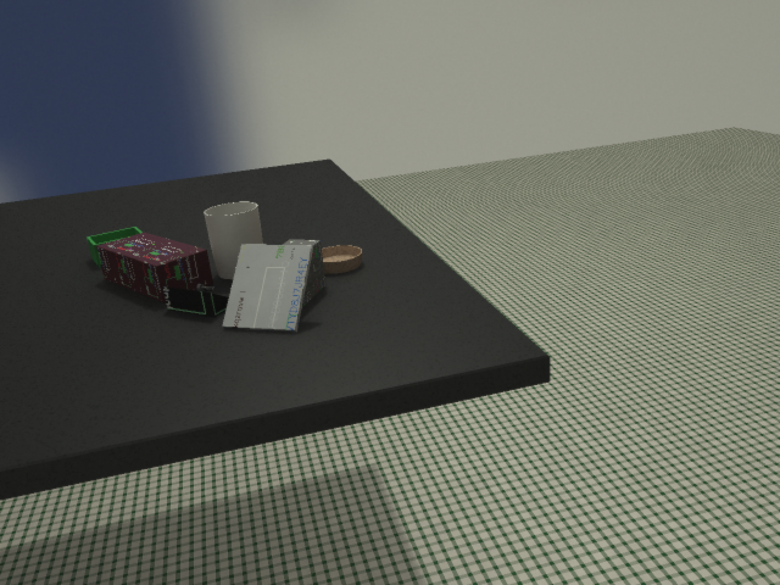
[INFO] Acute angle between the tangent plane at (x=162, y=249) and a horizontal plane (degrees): 0
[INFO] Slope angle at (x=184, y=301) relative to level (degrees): 90
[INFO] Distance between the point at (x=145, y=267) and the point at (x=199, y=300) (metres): 0.114
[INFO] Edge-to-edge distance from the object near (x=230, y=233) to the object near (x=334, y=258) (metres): 0.067
